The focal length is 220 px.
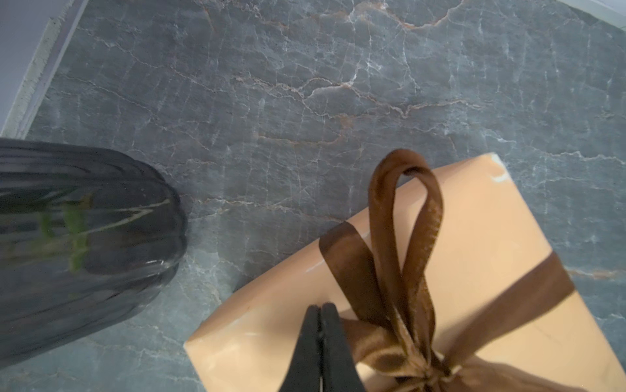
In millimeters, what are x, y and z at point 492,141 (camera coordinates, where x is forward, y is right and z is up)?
(172, 138, 38)

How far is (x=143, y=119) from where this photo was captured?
0.166 meters

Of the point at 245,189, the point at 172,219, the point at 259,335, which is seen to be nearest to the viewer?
the point at 259,335

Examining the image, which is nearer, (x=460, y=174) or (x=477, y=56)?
(x=460, y=174)

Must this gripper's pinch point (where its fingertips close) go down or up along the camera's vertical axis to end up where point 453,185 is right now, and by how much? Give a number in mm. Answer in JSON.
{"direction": "up", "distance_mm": 54}

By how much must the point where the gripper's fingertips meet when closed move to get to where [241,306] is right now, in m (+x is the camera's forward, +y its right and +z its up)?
(0.009, -0.035, 0.000)

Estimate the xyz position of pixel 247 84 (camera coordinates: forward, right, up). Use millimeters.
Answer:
(170, -52, 79)

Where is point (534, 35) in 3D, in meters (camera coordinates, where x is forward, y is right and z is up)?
(0.177, 0.177, 0.119)

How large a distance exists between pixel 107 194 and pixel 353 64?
17.5cm

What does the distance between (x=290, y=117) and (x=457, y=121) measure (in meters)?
0.130

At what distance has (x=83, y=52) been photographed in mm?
168

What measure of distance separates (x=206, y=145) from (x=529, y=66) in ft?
0.858

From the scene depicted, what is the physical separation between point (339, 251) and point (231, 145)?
0.116m

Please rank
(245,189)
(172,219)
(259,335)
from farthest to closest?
(245,189)
(172,219)
(259,335)

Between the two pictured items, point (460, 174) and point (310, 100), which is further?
point (310, 100)

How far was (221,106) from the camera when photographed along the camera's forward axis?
0.553 ft

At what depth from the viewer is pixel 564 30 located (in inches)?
7.01

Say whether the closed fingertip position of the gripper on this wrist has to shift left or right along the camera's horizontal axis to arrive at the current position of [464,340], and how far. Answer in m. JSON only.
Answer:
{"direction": "right", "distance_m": 0.065}

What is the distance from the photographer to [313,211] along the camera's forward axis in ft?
0.544

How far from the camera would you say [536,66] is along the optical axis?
17.6cm

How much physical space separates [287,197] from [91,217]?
0.342ft

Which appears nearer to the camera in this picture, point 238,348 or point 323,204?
point 238,348

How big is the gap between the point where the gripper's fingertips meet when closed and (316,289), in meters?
0.010

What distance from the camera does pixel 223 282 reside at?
161 millimetres

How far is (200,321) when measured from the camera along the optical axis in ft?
0.524

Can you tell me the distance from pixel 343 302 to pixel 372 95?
0.465 ft

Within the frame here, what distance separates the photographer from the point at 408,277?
0.092m
